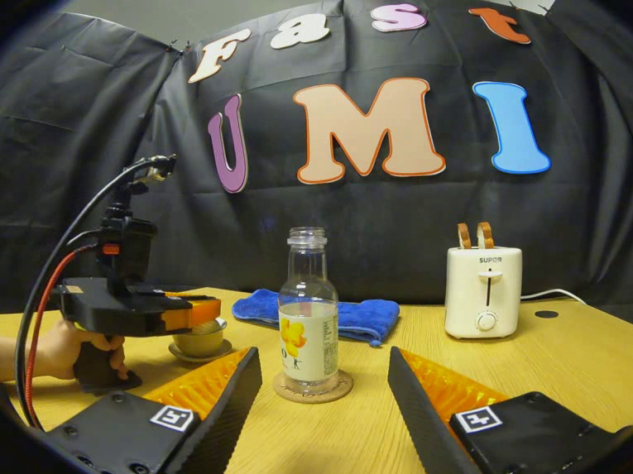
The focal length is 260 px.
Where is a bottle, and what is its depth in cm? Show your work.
Pixel: (307, 292)
Opposite edges: (279, 311), (337, 310)
Apparent size = sqrt((337 - 279)**2 + (311 - 310)**2) = 58 px
Real size ~ 5.8 cm
Distance = focal length * real size / apparent size = 260 * 5.8 / 58 = 26.0 cm
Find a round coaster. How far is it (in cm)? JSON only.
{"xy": [343, 387], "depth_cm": 27.1}
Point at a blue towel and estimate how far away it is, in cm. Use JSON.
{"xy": [366, 319], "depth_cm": 44.7}
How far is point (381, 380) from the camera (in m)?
0.289
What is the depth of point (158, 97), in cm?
84.3
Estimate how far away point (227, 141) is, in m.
0.727
